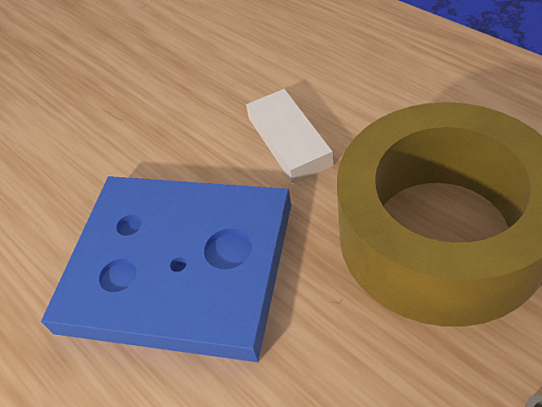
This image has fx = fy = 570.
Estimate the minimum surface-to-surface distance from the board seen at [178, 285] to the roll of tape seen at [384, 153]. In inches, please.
1.3 inches
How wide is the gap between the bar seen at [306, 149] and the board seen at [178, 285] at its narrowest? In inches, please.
0.7 inches
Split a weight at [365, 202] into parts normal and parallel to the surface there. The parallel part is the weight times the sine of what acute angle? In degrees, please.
0°
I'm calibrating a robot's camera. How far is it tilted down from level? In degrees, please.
52°
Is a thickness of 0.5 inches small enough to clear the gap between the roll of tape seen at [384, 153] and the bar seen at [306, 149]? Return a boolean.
true
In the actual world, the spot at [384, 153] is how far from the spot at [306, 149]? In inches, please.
2.7 inches
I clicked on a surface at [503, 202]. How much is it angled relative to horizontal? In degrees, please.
90°
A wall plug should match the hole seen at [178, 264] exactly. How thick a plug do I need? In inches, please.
0.4 inches
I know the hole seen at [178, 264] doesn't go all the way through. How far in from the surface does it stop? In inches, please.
0.3 inches
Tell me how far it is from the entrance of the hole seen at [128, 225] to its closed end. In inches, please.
0.2 inches
